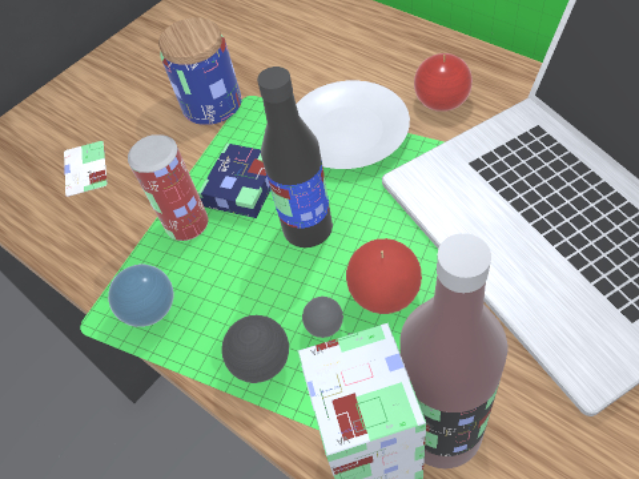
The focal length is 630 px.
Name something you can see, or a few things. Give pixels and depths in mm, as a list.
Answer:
- ball (254,349): 598 mm
- plate (354,123): 835 mm

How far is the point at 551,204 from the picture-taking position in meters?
0.712

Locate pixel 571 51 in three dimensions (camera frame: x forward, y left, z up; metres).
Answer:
(0.733, -0.302, 0.226)

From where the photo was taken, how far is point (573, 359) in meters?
0.605

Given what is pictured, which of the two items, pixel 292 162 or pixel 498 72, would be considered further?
pixel 498 72

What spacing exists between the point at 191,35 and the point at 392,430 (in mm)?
580

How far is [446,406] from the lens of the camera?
44.4cm

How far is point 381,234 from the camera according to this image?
73.1 cm

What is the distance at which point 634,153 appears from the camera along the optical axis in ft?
2.304

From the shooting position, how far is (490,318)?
41.4cm

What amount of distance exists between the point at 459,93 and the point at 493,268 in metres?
0.247

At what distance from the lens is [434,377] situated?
421mm

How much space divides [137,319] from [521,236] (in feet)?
1.393

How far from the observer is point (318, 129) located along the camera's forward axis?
0.835 metres

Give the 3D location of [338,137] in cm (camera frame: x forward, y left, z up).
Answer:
(82.3, -2.6, 13.5)

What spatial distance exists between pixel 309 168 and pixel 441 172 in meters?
0.206
